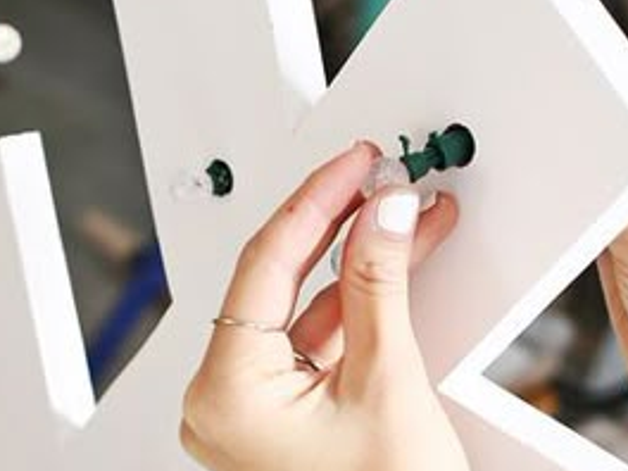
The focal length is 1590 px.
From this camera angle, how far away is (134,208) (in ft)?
11.0

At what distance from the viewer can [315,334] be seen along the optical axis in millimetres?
638

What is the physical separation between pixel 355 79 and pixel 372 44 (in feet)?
0.05

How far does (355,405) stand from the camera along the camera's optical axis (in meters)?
0.58

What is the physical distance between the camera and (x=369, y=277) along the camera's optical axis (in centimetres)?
57

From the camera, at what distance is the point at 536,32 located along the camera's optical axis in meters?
0.57

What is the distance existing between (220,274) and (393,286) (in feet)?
0.49

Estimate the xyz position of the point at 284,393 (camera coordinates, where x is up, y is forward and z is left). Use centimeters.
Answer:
(-6, 59, 1)

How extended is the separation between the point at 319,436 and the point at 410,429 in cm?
3

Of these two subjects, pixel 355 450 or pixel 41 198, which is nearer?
pixel 355 450

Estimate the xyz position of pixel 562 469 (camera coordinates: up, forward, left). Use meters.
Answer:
(-0.09, 0.63, -0.10)

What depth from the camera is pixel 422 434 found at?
588 mm

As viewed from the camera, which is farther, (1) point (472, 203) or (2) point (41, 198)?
(2) point (41, 198)

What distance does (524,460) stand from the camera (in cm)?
64

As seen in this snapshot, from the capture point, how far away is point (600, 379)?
8.39ft

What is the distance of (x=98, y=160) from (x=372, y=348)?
3017mm

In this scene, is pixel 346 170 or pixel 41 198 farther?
pixel 41 198

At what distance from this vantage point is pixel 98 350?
263 centimetres

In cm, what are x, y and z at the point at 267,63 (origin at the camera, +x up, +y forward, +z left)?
(7, 65, 2)

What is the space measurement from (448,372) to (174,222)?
0.15 m

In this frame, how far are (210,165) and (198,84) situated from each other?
4cm
